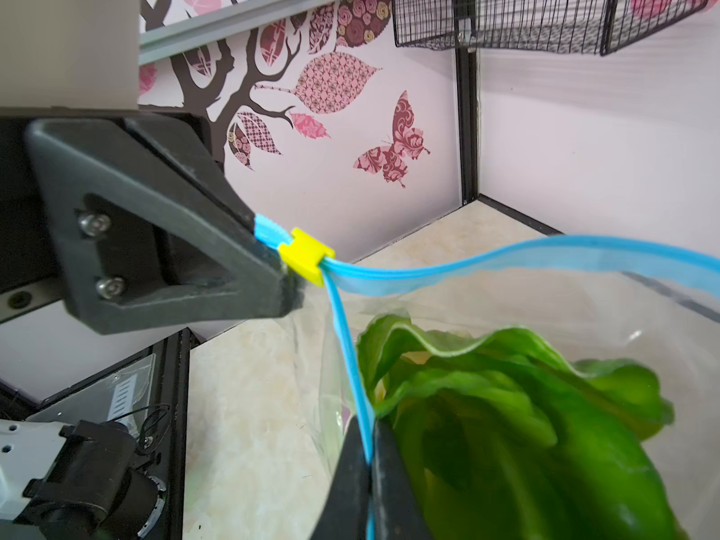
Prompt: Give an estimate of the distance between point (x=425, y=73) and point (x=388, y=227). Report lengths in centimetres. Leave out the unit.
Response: 32.0

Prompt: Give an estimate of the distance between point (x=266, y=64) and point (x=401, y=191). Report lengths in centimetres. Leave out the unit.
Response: 36.1

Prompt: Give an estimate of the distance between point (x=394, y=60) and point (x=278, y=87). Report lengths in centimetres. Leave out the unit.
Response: 22.9

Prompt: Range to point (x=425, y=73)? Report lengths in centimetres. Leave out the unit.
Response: 59.5

